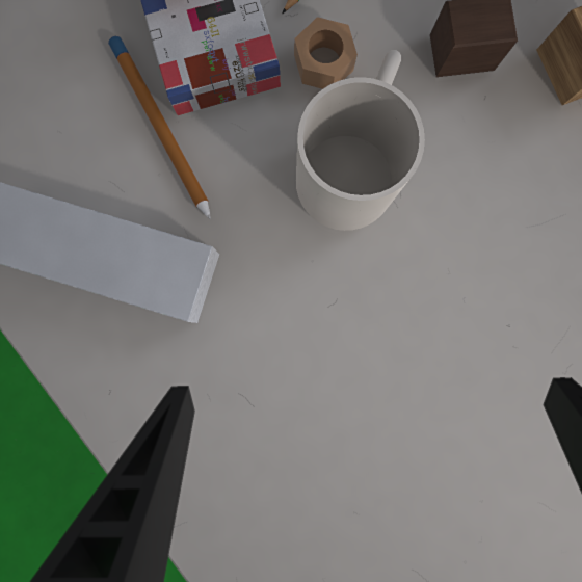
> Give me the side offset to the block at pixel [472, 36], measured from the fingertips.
Maybe 3.8 in right.
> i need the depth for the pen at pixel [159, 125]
Roughly 13.2 in.
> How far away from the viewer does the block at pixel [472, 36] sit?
12.2 in from the camera.
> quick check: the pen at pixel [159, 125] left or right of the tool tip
Left!
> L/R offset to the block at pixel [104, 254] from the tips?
5.4 in left.
